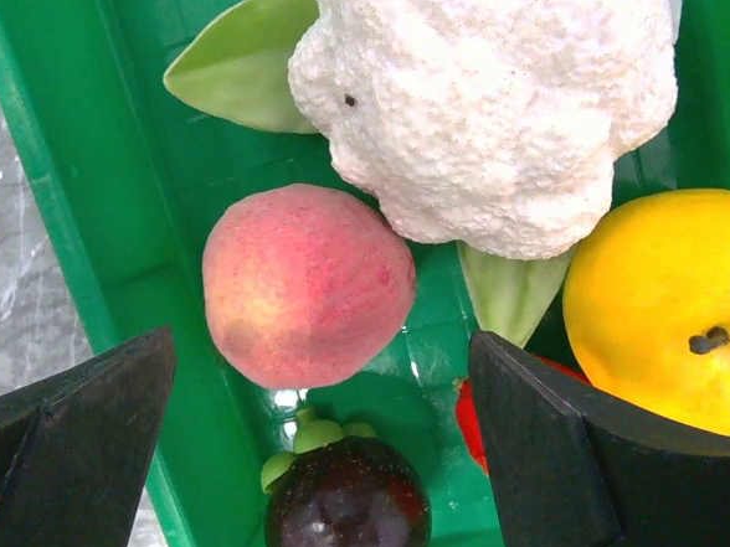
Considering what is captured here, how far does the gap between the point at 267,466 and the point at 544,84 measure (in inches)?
6.58

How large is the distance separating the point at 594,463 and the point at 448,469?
0.573 feet

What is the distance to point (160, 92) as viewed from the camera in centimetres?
21.7

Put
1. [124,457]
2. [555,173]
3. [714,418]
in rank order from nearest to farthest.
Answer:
[124,457]
[555,173]
[714,418]

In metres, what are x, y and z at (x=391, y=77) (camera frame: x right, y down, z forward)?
(0.006, -0.048, 0.131)

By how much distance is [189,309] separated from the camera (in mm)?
219

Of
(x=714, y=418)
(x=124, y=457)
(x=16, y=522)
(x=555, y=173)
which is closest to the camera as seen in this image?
(x=16, y=522)

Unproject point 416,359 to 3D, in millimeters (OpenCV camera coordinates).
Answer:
(22, 37, 231)

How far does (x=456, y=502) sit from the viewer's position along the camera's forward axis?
24.4 centimetres

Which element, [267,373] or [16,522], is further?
[267,373]

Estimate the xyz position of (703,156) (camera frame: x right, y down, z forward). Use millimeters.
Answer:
(125, -43, 204)

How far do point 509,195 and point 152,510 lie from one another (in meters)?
0.23

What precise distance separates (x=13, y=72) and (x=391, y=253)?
13.1 cm

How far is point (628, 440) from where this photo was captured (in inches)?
2.80

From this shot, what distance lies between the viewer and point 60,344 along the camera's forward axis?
0.25 metres

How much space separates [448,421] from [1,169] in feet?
0.75

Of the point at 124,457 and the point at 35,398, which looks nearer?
the point at 35,398

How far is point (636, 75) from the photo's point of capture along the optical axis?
132 millimetres

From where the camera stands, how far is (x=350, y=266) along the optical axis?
0.547 feet

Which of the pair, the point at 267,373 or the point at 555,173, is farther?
the point at 267,373

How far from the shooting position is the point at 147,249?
0.20 m

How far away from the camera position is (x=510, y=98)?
5.10 inches
